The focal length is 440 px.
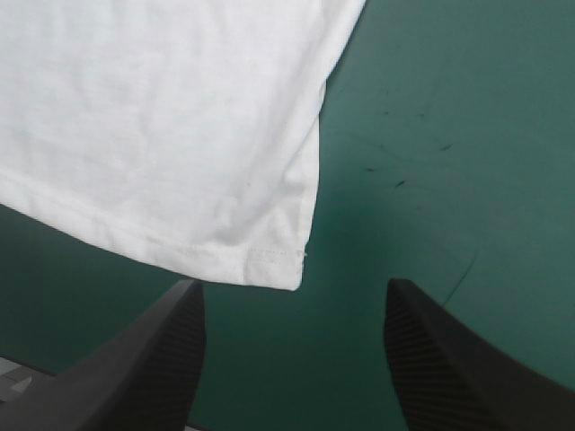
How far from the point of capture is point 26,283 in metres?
0.283

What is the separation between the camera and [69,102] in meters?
0.271

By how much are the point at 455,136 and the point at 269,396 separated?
18.6 centimetres

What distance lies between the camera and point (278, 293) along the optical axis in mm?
264

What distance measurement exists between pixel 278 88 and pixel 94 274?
161 millimetres

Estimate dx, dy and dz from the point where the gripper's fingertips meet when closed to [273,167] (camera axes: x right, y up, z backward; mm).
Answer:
(-9, 48, -138)

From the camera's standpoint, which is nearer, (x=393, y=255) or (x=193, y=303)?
(x=193, y=303)

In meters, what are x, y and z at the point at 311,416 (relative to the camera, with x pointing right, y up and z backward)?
(0.015, -0.131, -0.265)

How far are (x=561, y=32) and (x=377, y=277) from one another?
0.542 feet

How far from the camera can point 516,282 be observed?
0.248m

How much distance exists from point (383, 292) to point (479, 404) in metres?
0.193

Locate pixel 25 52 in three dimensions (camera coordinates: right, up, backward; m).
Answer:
(-0.159, 0.087, -0.273)

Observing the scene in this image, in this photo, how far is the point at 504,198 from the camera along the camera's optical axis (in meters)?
0.246

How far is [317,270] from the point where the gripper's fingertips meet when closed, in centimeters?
13.9

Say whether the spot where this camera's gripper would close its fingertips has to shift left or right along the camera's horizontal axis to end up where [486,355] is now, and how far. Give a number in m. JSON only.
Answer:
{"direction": "right", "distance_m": 0.035}

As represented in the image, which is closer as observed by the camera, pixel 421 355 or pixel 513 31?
pixel 421 355

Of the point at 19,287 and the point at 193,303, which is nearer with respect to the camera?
the point at 193,303

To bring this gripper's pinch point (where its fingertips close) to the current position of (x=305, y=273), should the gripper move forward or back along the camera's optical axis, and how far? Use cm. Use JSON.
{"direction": "forward", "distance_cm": 13.9}

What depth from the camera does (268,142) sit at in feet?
0.852

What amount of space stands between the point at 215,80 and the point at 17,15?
0.130 meters

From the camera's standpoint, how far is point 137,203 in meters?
0.273

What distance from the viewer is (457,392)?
0.075 metres

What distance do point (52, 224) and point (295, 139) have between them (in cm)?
16.1

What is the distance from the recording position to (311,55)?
24.2 centimetres

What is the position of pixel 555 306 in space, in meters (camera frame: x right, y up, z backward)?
(0.147, -0.061, -0.246)
